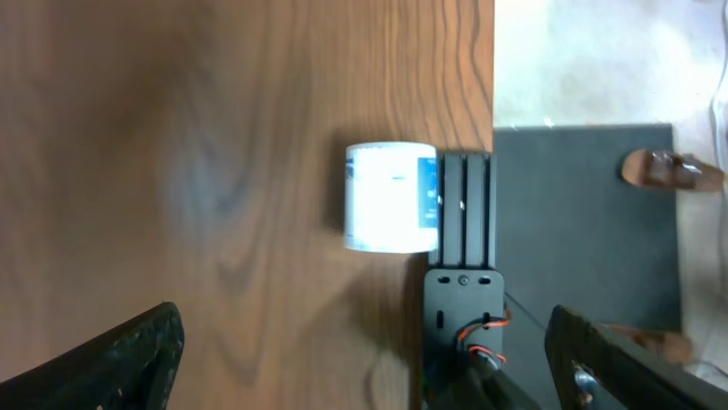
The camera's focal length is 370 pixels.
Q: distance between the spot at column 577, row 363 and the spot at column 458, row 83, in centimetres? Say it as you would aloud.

Thirty centimetres

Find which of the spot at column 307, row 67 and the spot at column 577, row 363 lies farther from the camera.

The spot at column 307, row 67

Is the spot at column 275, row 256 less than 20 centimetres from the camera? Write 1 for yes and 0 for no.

0

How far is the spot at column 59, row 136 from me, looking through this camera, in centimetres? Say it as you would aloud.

Thirty-eight centimetres

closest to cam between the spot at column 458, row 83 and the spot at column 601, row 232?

The spot at column 458, row 83

